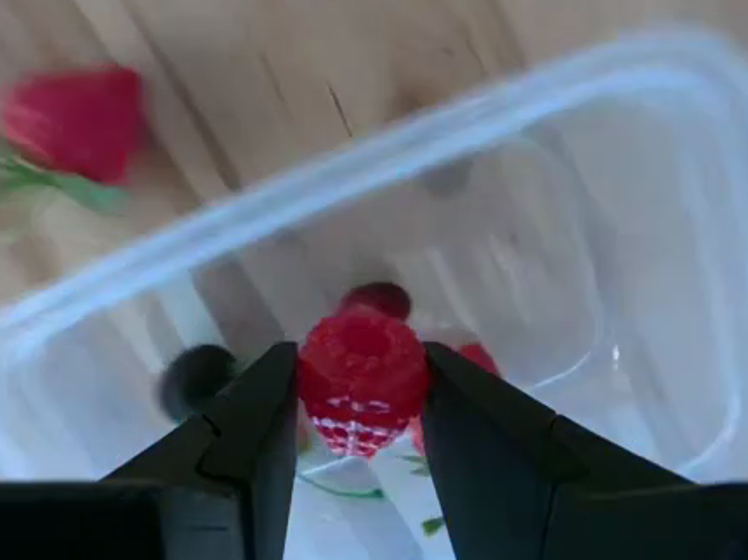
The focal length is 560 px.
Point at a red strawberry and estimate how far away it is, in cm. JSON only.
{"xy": [365, 366], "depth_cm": 9.2}
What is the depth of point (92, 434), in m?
0.185
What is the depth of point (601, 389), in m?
0.183
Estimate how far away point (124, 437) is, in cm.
18.5
